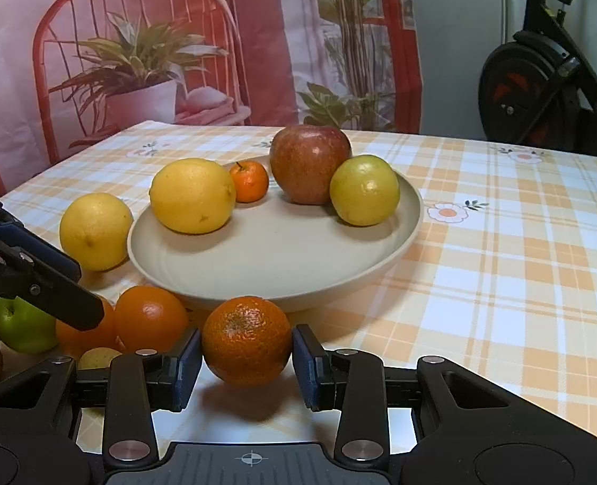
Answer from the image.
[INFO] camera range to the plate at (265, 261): 248 mm
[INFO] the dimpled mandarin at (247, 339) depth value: 131 mm
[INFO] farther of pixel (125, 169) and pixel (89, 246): Pixel (125, 169)
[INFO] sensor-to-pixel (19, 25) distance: 492 mm
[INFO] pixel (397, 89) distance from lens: 954 mm
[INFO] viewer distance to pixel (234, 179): 304 mm
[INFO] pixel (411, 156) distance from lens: 382 mm
